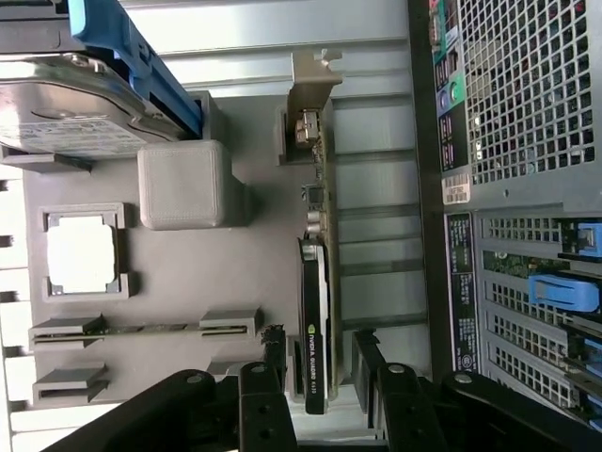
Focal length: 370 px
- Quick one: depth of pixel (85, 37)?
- Around 0.100 m
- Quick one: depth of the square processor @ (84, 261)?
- Around 0.241 m
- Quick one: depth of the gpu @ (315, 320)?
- Around 0.185 m
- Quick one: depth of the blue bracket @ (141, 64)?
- Around 0.130 m
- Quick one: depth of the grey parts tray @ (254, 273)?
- Around 0.259 m
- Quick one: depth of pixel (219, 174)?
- Around 0.120 m
